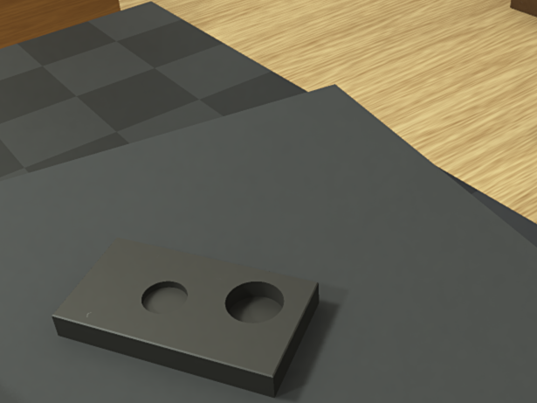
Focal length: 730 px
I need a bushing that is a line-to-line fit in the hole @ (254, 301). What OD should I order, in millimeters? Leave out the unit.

24

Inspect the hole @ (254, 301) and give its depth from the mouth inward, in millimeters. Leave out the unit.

9

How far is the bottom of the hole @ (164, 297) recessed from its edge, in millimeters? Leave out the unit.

4

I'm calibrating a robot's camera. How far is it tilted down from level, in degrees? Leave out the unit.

37

